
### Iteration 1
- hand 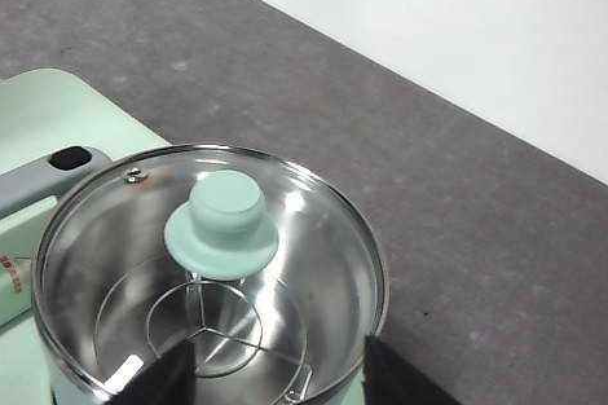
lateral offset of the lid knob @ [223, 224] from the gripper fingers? For the lid knob @ [223, 224]: 2.3 cm to the left.

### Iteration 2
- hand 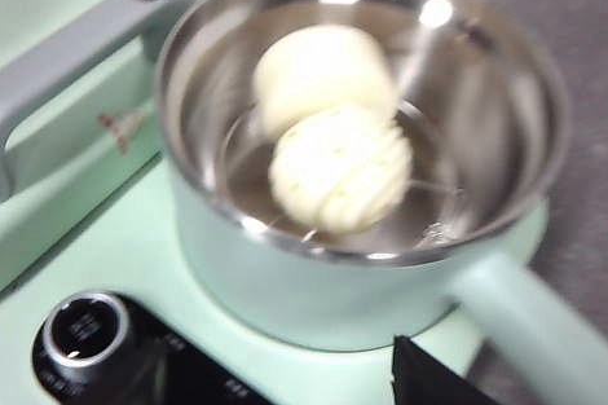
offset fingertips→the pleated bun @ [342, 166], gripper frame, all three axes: The fingertips need to go 2.4 cm to the right, 1.0 cm up and 11.1 cm forward.
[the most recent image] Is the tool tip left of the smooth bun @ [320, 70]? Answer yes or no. yes

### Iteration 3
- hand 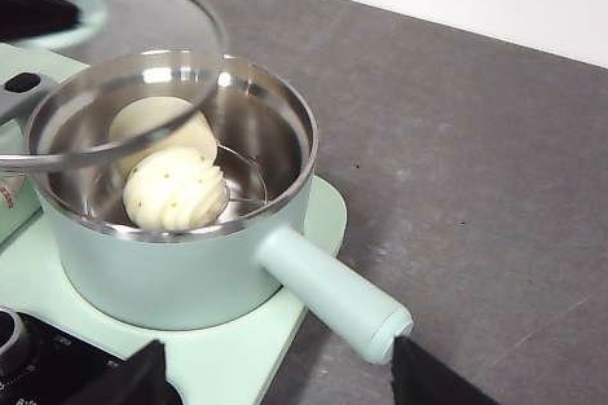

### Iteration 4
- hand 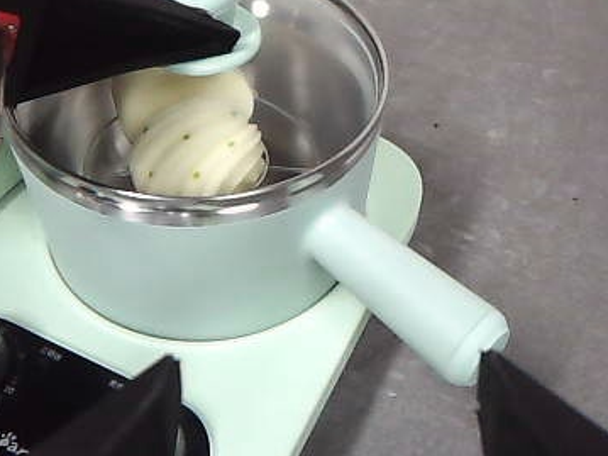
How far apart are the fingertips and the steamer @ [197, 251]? My estimate: 16.9 cm.
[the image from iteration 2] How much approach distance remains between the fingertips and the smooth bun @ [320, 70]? Roughly 15.0 cm ahead of the tips.
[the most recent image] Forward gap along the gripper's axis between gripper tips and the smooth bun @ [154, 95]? 22.7 cm from the fingertips.
